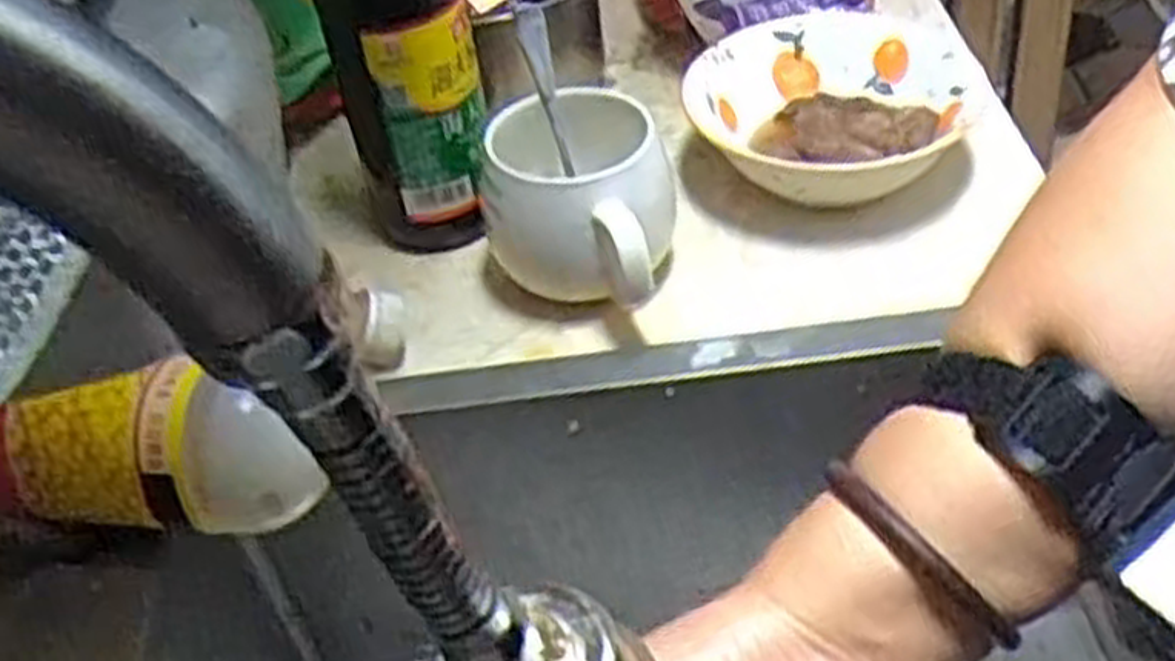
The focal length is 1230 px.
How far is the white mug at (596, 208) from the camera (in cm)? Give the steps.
Edge pixels: (578, 86), (578, 303)
Actual span ~ 10.3 cm
Span in pixels = 303 - 86 = 217 px
Depth = focal length * actual span / span in pixels = 1230 * 10.3 / 217 = 58.4 cm
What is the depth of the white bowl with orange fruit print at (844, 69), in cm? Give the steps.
Edge pixels: (682, 104), (968, 104)
Actual span ~ 15.3 cm
Span in pixels = 968 - 682 = 286 px
Depth = focal length * actual span / span in pixels = 1230 * 15.3 / 286 = 65.8 cm
